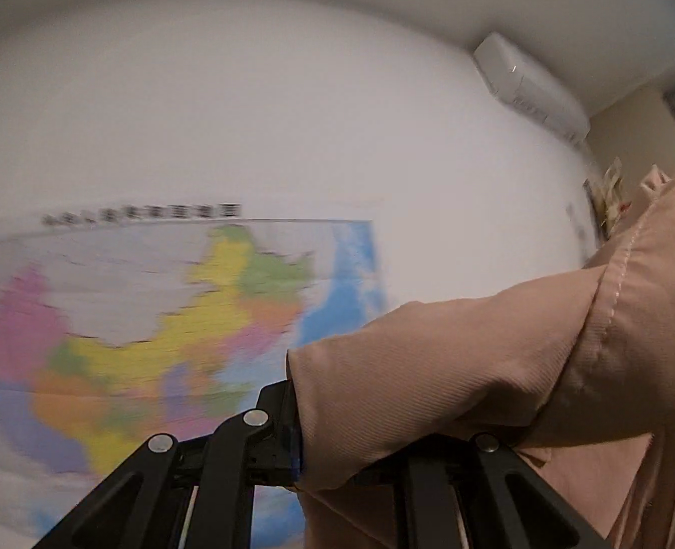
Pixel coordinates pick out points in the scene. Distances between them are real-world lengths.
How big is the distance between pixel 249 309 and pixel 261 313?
0.02m

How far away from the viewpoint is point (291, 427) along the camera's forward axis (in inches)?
2.92

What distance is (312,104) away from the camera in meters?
0.61

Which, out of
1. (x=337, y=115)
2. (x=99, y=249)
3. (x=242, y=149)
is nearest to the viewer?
(x=99, y=249)

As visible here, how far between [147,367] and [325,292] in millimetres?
311

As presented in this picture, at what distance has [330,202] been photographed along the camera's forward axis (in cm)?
56.2

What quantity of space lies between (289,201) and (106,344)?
39.2cm

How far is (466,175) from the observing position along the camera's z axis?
2.459ft

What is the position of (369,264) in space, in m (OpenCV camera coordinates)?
(0.059, -0.018, 0.561)

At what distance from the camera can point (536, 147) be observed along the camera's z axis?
3.335ft

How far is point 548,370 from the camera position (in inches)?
2.54

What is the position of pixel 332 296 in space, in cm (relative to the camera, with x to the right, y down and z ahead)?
(-0.9, 3.8, 51.7)

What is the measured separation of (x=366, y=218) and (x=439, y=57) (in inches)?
33.27

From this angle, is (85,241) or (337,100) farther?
(337,100)

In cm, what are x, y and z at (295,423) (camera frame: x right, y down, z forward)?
(-1.1, 4.0, 7.6)

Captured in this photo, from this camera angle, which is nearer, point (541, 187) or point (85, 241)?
point (85, 241)

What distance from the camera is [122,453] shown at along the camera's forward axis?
32.7cm

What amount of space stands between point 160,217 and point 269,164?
22.0 centimetres

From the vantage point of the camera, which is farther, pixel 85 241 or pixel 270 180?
pixel 270 180

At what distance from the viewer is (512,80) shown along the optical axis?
0.91 meters

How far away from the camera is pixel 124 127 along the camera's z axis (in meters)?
0.44

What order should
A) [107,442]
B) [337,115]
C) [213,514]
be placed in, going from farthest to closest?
[337,115], [107,442], [213,514]

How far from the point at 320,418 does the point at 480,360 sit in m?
0.04
